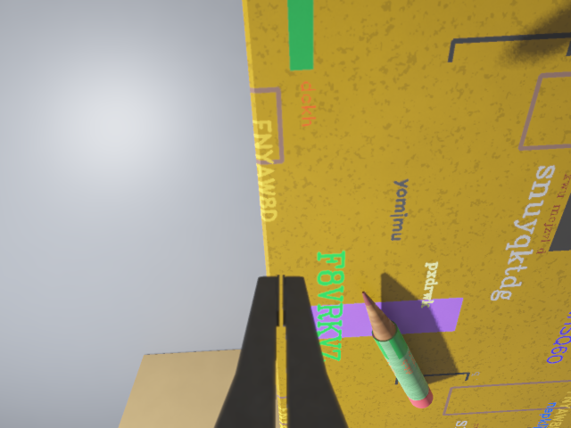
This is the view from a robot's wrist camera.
The actual distance between point (424, 119) and the marker at (398, 355) is close to 13.8 cm.
In this image, point (219, 267) is behind point (424, 119) by roughly 113.3 cm.
In the real scene, point (277, 382) and point (39, 385) are separated by 178.1 cm, point to point.
The depth offset of point (39, 385) relative to the marker at (398, 355) is 136.0 cm.
